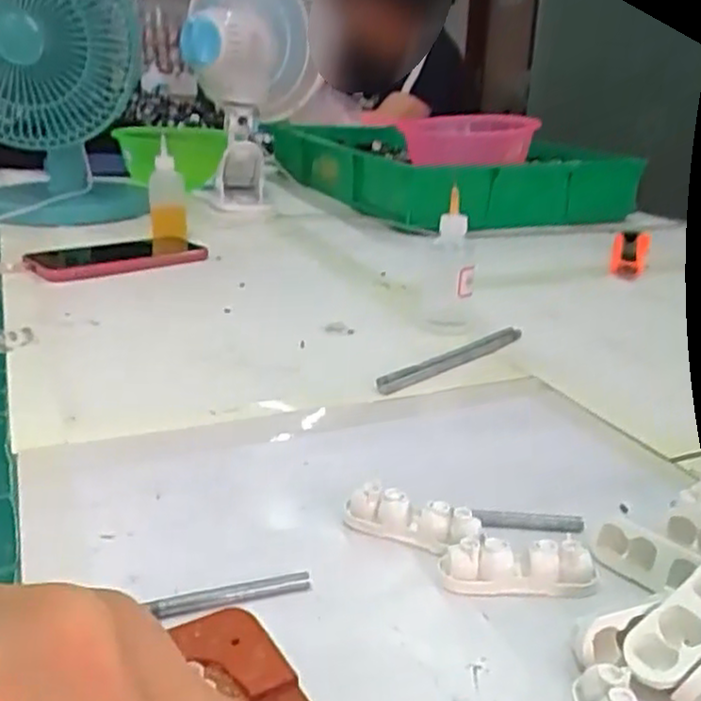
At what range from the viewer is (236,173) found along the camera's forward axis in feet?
3.607

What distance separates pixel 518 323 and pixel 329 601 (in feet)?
1.155

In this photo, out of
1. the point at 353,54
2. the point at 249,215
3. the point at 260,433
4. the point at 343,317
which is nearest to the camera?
the point at 260,433

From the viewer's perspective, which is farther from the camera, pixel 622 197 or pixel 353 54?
pixel 353 54

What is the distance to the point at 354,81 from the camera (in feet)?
8.932

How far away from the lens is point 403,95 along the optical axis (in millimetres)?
2072

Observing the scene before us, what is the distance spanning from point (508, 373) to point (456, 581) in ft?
0.773

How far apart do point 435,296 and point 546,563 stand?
1.240 feet

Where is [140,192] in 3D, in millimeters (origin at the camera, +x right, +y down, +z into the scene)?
(-267, -201, 956)

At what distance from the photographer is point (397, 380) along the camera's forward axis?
0.478 meters

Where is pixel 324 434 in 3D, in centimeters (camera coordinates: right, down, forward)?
(-1.4, 4.6, 40.9)

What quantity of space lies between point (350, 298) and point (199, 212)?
37.1cm

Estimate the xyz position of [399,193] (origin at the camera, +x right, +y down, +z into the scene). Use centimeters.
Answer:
(6.6, -21.3, 101.9)

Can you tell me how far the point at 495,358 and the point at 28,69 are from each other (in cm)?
62.6

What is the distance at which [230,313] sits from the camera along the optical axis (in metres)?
0.607

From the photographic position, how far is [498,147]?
1.022 metres

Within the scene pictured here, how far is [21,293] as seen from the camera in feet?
2.079

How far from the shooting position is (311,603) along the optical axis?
28.7cm

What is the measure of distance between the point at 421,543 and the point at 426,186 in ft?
2.422

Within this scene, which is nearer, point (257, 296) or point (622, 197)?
point (257, 296)

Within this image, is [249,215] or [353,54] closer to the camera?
[249,215]

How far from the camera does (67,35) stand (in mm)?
858

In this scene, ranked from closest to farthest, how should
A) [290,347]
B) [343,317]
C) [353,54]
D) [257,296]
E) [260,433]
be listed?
[260,433] < [290,347] < [343,317] < [257,296] < [353,54]
